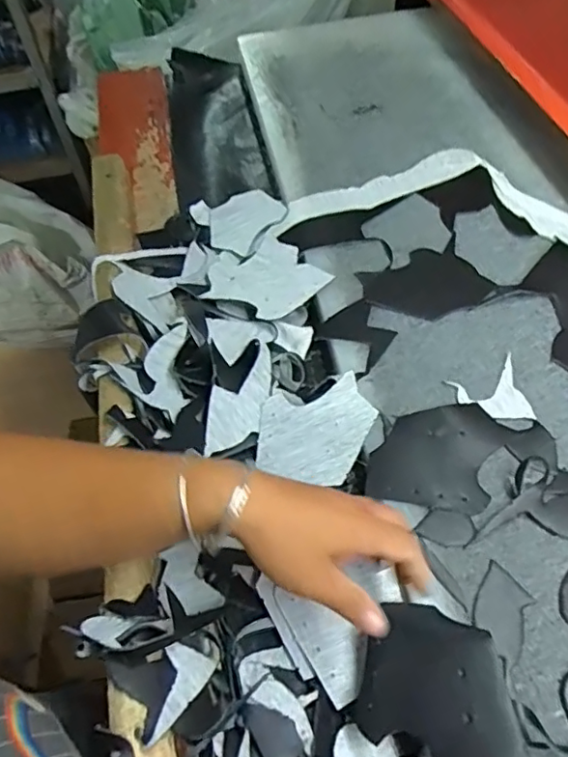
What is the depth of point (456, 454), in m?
0.494
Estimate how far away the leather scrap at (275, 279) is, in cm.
63.4
